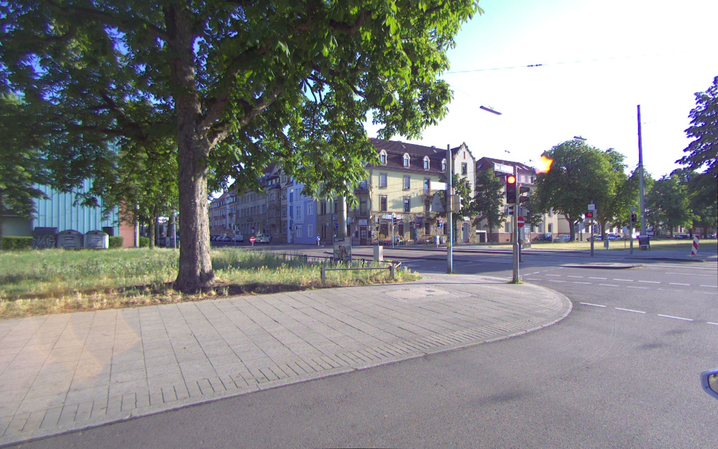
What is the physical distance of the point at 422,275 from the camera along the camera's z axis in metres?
10.8

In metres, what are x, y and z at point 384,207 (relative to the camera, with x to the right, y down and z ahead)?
(3.53, -2.88, 57.13)

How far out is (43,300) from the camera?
6.36 metres

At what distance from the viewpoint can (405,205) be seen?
196ft

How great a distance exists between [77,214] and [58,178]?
112 feet

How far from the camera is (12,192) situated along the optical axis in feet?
78.5

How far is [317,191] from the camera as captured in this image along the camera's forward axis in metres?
11.7

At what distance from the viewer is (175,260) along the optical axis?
767 centimetres

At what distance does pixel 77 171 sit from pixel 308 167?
6.80 metres

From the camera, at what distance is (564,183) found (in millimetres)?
60332

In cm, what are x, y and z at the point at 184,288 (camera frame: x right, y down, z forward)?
(-361, 119, 747)

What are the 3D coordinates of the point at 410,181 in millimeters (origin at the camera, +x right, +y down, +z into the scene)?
(7898, -7128, 59908)

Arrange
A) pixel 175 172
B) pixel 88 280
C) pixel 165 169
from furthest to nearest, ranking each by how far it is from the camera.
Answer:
1. pixel 165 169
2. pixel 88 280
3. pixel 175 172

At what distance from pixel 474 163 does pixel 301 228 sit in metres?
38.5

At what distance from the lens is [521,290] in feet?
29.1

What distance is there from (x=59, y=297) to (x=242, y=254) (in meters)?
9.64

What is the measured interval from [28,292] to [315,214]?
5899 cm

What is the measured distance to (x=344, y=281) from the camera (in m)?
9.11

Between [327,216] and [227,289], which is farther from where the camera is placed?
[327,216]

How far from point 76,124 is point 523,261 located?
17.1 meters

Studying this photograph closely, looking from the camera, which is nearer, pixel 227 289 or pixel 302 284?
pixel 227 289

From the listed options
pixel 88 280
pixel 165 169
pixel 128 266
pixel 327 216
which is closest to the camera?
pixel 88 280

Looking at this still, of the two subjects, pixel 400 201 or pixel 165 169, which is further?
pixel 400 201
